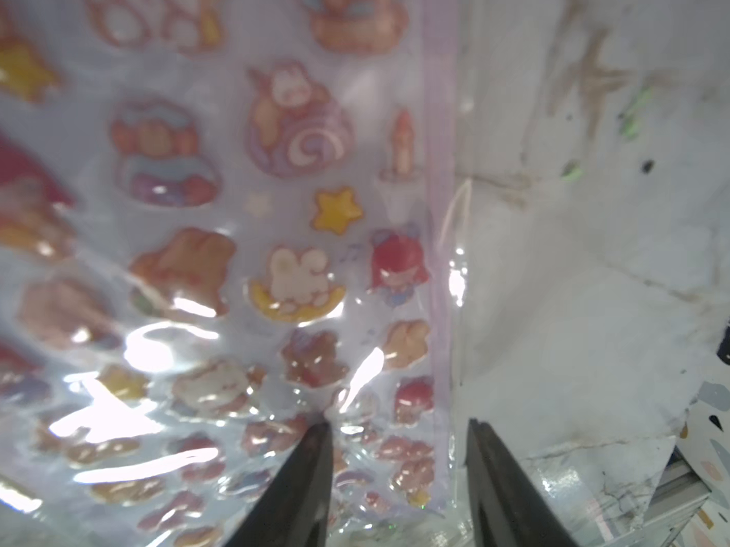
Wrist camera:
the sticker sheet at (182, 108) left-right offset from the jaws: 3.0 centimeters to the left
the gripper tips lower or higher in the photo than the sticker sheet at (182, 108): lower
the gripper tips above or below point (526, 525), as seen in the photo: above
